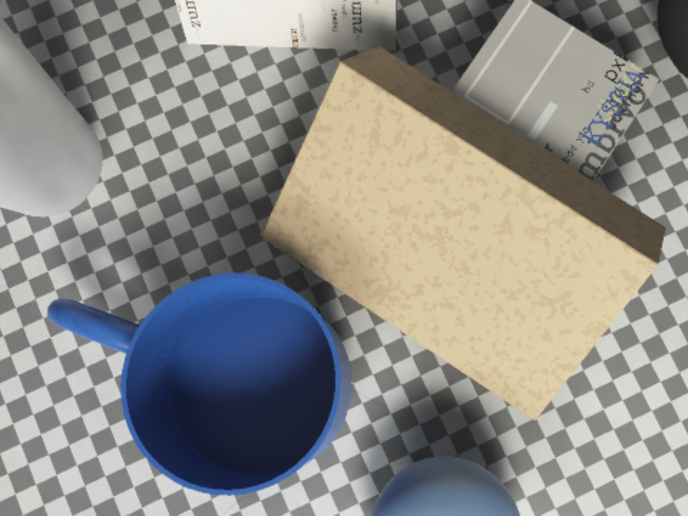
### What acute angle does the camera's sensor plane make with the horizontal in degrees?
11

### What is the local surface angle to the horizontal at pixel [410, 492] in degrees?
51

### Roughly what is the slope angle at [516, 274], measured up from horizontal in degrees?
38

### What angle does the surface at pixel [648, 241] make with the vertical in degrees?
38

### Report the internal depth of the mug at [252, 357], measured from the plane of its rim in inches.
2.1

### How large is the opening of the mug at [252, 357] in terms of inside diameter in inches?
2.8

